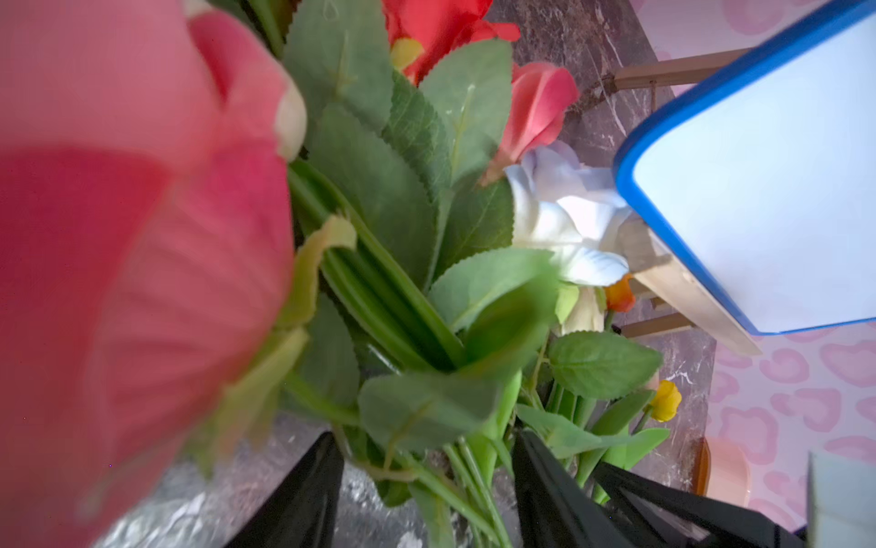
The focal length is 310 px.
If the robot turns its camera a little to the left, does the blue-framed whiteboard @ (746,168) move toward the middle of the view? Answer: No
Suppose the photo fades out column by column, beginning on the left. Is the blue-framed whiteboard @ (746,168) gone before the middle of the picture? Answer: No
